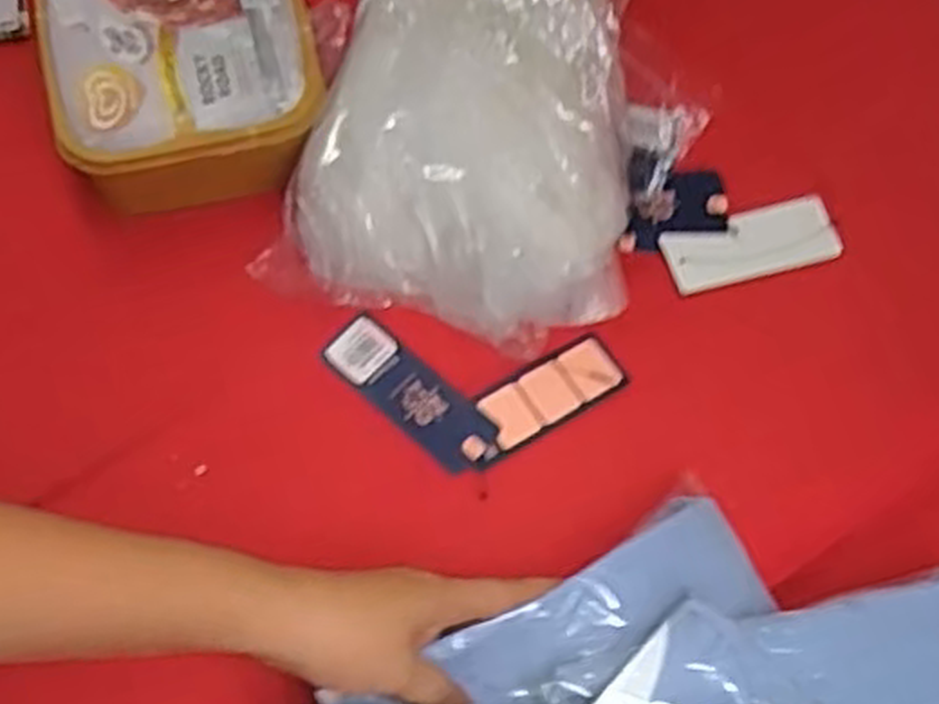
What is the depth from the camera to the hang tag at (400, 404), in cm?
65.4
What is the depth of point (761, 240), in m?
0.698
